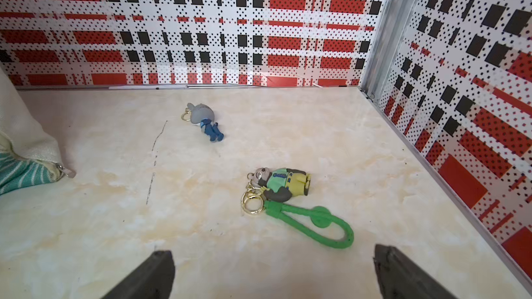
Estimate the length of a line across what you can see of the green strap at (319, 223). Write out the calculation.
True span ≈ 7.7 cm
Edge pixels: (281, 203), (352, 241)
Apparent span = √((352 - 281)² + (241 - 203)²) = 81 px
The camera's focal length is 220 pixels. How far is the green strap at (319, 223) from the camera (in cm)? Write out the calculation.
Distance from the camera = focal length × true span / apparent span = 220 × 7.7 / 81 = 20.9 cm
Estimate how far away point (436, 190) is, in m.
0.264
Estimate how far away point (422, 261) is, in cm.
20.8
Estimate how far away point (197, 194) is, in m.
0.248
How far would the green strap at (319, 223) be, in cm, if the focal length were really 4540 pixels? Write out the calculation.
Distance from the camera = focal length × true span / apparent span = 4540 × 7.7 / 81 = 431.6 cm
